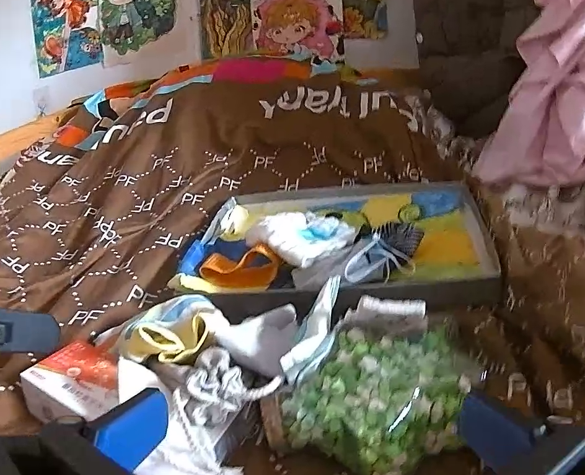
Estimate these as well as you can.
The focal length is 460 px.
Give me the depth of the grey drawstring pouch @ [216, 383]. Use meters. Roughly 0.31 meters.
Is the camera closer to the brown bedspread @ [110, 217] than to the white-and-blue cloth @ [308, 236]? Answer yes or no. No.
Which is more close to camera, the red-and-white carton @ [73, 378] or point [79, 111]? That would be the red-and-white carton @ [73, 378].
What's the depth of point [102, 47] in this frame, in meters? About 1.25 meters.
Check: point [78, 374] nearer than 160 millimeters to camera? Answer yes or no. No.
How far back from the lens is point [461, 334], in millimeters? It's about 384 millimeters away.
